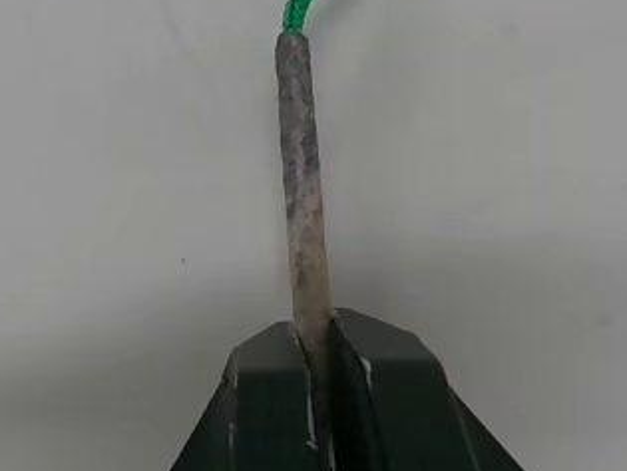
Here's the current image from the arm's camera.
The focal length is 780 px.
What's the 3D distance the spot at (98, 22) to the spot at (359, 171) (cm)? Roughly 4 cm in a straight line.
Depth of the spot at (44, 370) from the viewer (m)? It's about 0.10 m away.
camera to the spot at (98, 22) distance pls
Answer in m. It's about 0.12 m away.
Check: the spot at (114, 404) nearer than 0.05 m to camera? Nope.
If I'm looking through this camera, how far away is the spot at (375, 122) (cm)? Estimated at 12 cm.
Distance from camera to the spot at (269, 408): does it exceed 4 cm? Yep.
